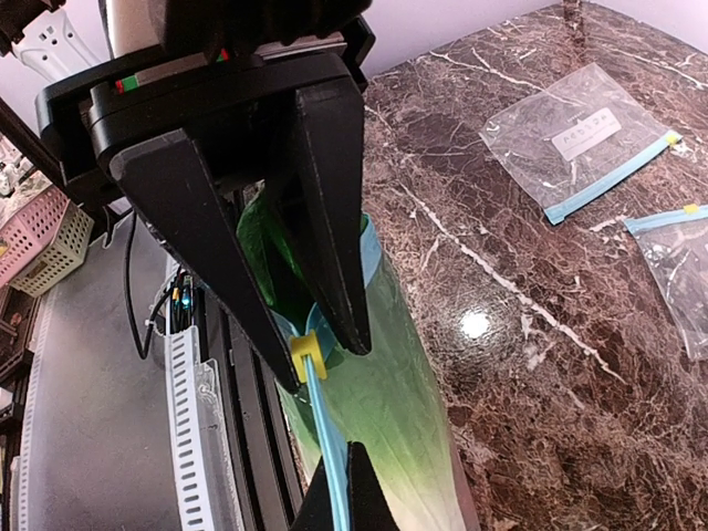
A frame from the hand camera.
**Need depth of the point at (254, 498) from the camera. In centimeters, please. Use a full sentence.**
From where the picture was taken, the point at (254, 498) is about 25.7 cm away.

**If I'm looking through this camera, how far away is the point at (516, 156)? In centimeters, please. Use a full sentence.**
The point at (516, 156) appears at a camera distance of 33.1 cm.

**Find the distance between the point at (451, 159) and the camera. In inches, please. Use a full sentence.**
The point at (451, 159) has a depth from the camera of 14.9 in.

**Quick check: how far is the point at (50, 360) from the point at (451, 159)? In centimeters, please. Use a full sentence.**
The point at (50, 360) and the point at (451, 159) are 66.8 cm apart.

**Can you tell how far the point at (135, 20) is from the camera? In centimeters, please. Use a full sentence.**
From the viewpoint of this photo, the point at (135, 20) is 8.2 cm away.

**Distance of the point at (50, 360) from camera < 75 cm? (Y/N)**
Y.

